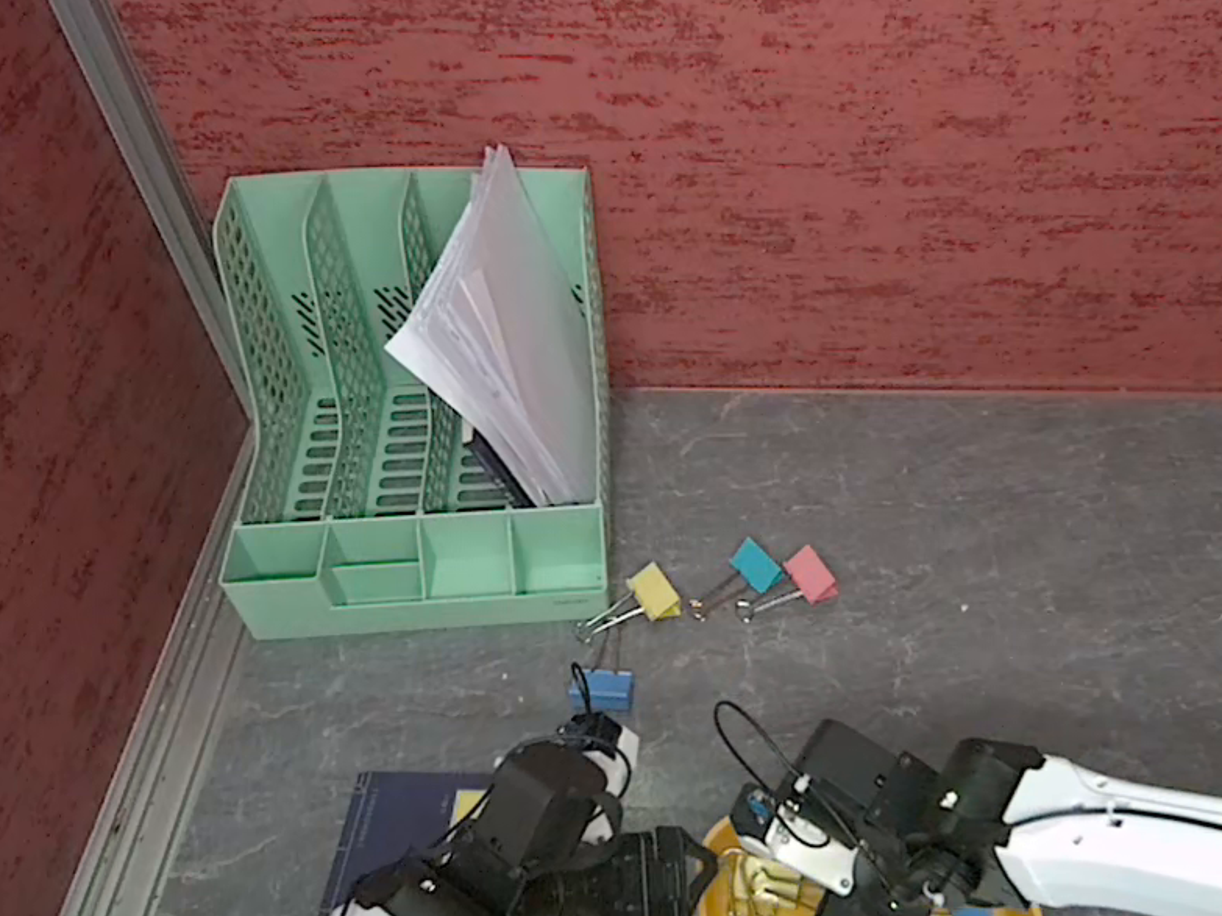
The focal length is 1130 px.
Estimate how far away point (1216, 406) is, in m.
1.226
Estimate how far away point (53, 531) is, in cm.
90.9
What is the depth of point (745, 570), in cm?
108.5
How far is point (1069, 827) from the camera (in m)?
0.559
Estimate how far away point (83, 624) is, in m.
0.943
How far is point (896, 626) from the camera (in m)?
1.052
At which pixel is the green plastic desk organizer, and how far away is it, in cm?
(369, 501), 113.1 cm
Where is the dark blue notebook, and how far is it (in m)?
(394, 813), 0.929 m
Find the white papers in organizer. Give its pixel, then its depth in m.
(500, 325), 0.958 m
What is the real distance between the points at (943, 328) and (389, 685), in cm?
65.8
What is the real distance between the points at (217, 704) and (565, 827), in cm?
49.7
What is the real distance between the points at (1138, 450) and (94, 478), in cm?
99.7
